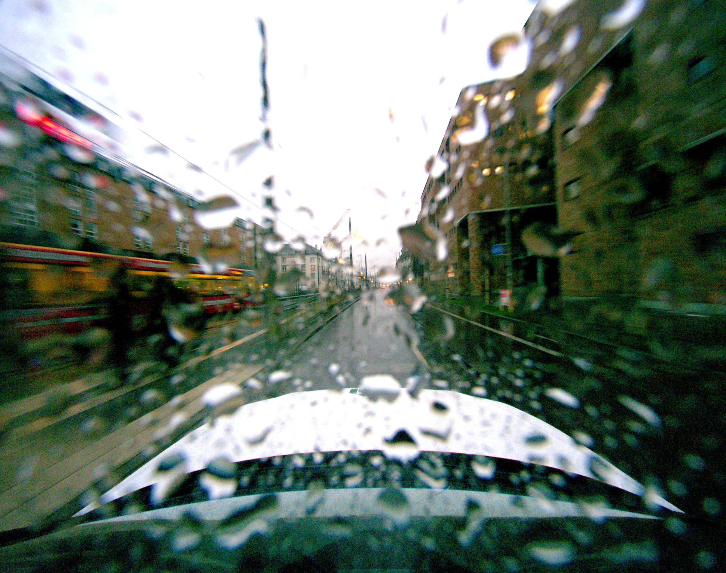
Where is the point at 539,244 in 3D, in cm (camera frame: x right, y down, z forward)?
(1515, -356, 2406)

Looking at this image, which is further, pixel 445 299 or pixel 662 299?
pixel 445 299

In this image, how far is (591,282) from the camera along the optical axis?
15998mm

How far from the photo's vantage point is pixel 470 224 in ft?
91.6

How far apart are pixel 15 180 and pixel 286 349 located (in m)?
5.19

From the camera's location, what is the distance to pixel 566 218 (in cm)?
1747

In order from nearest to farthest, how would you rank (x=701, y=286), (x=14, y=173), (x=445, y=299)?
(x=14, y=173) → (x=701, y=286) → (x=445, y=299)

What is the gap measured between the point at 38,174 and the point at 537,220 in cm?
3156

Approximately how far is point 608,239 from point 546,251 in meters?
8.91

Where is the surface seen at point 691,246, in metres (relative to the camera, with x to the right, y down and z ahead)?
(12.80, -1.49, 10.76)

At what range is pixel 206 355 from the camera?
603cm

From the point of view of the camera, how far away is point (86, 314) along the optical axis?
891 centimetres

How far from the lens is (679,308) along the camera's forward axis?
11.3 meters

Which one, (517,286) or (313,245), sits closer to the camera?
(313,245)

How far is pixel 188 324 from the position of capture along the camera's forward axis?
4970 mm

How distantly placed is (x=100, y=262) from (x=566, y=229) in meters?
23.8

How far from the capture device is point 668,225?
1156 centimetres

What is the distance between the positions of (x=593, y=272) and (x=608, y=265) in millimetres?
774

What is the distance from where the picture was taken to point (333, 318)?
12721 millimetres

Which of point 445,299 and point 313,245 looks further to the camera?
point 445,299

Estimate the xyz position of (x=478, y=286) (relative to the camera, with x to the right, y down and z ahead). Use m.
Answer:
(11.14, 0.16, 27.49)

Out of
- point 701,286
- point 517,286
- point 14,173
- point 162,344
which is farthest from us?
point 517,286

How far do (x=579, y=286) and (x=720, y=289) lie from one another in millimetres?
6750
